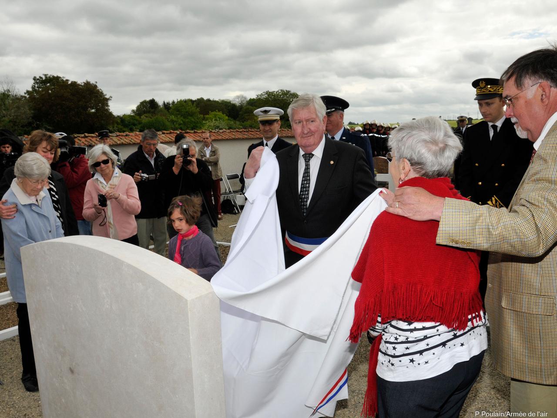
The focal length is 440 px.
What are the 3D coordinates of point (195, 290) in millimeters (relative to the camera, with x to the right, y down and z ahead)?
(-314, 307, 1671)

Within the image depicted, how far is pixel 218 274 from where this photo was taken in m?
2.09

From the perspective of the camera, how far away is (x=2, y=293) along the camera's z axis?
17.8ft

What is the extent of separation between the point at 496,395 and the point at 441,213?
8.16ft

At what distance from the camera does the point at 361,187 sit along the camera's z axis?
320 cm

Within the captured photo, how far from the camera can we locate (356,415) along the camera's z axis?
10.5 ft

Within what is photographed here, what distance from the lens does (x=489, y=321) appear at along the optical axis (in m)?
2.16

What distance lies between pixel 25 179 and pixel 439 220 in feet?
10.5

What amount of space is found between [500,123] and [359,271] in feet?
10.7

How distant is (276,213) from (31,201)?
6.59 ft

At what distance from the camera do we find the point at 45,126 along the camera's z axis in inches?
1255

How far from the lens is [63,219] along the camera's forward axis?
416 centimetres

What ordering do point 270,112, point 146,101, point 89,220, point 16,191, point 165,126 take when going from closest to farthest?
point 16,191 < point 89,220 < point 270,112 < point 165,126 < point 146,101

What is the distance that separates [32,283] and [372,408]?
6.37 ft

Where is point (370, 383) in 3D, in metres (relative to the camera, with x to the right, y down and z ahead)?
(0.41, 0.78, 1.99)

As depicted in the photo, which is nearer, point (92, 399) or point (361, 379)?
point (92, 399)

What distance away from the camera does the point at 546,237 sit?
1502mm

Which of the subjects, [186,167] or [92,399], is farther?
[186,167]

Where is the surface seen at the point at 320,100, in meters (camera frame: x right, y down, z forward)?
(0.32, -0.84, 3.44)

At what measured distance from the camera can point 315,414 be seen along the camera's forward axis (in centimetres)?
235

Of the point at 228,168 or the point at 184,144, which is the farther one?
the point at 228,168

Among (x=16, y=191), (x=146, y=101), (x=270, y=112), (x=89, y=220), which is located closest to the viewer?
(x=16, y=191)

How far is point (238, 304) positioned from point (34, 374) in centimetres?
283
